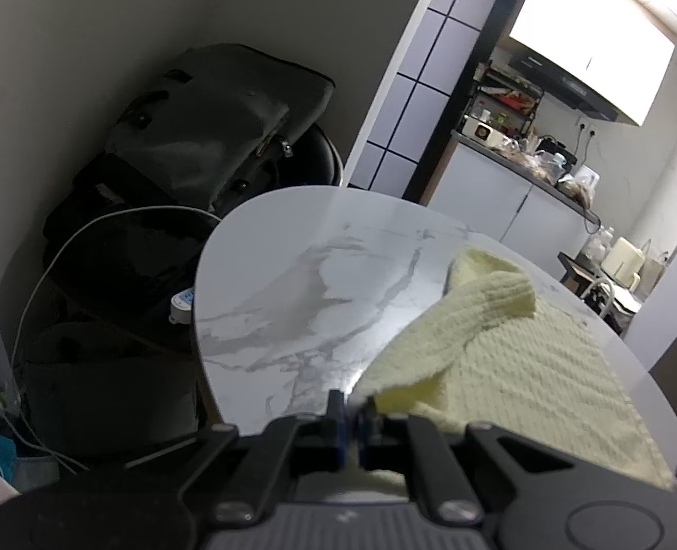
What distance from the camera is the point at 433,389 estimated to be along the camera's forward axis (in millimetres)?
186

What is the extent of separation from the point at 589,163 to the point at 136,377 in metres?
2.796

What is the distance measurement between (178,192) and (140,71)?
33.4 cm

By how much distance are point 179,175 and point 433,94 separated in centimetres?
217.5

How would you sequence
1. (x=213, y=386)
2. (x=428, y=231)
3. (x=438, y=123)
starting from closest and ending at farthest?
(x=213, y=386), (x=428, y=231), (x=438, y=123)

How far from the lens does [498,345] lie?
0.913 feet

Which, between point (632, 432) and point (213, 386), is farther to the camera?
point (632, 432)

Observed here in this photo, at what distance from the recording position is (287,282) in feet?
0.824

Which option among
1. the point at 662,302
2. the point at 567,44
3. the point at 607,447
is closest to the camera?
the point at 607,447

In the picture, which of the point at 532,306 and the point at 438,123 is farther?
the point at 438,123

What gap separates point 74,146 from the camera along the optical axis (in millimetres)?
580

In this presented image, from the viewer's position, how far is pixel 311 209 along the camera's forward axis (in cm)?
37.7

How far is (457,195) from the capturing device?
2038 mm

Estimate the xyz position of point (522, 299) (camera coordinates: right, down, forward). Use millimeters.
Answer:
(170, 20, 324)

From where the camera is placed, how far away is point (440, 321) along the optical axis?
22.7 cm

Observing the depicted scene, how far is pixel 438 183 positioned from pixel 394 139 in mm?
640

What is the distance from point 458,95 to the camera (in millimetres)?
2231

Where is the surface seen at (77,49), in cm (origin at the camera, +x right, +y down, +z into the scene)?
(-45.3, -40.6, 45.9)

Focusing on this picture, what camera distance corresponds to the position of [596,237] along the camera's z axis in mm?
1988

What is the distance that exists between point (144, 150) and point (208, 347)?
0.580 m

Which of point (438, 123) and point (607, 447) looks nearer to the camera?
point (607, 447)

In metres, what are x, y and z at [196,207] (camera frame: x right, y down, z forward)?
(-0.244, -0.120, 0.622)

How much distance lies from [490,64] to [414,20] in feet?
5.544
